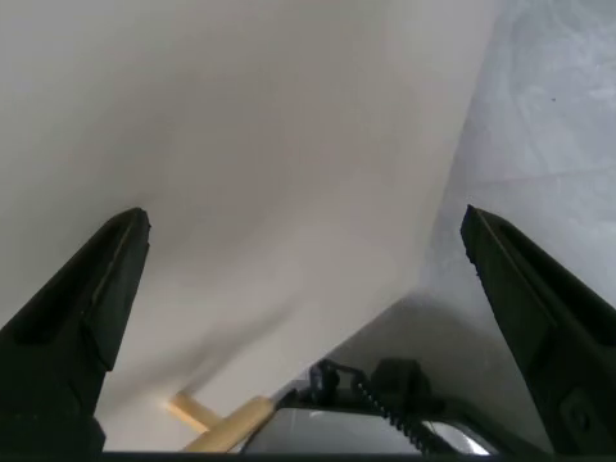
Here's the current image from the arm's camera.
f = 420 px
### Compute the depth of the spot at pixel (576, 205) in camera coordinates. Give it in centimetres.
62.6

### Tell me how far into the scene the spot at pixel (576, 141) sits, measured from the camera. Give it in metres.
0.620

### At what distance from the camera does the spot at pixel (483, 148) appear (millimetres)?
676

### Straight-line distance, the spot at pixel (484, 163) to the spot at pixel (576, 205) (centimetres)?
13.8

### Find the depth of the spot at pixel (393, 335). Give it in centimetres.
77.0

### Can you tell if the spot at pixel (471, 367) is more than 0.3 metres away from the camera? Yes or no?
yes

